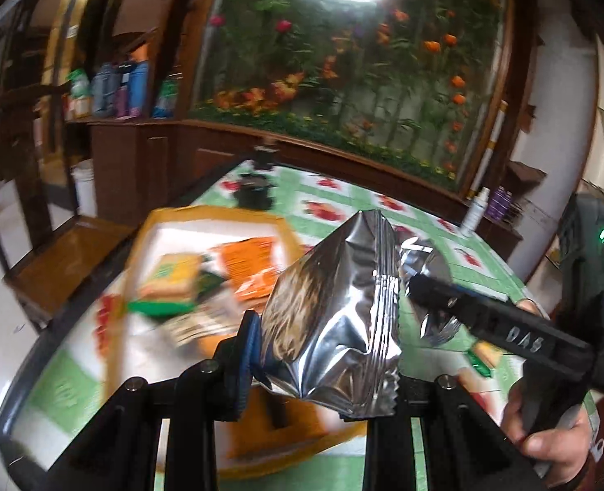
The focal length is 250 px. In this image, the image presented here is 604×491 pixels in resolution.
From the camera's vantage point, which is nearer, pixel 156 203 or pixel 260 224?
pixel 260 224

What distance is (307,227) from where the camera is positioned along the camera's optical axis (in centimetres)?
44.5

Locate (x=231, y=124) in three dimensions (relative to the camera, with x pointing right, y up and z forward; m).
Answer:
(-0.381, 0.671, 1.240)

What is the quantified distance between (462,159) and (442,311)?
1.624 m

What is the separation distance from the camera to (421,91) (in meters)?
1.150

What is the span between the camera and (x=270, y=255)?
0.905ft

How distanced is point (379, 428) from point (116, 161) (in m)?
1.648

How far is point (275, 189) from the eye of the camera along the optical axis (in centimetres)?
55.8

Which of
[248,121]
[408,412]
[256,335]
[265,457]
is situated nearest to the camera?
[408,412]

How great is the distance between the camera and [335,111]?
125.2 cm

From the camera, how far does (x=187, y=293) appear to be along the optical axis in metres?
0.187

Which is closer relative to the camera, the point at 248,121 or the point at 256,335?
the point at 256,335

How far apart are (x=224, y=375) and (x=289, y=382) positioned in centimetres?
2.2

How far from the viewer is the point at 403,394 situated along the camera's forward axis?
6.2 centimetres

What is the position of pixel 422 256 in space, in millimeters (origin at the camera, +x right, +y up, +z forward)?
(94, -8, 181)

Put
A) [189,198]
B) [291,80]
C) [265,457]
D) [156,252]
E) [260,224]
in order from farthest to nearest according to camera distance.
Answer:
[291,80], [189,198], [260,224], [156,252], [265,457]

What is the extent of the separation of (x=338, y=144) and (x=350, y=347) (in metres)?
1.400

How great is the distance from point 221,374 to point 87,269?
0.709m

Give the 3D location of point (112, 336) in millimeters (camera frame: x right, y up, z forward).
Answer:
(-141, -68, 141)

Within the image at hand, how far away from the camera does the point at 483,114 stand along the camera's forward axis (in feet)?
3.733

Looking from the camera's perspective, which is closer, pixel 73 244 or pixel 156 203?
pixel 73 244

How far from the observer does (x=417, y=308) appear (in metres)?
0.161

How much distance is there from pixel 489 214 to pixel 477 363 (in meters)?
1.508
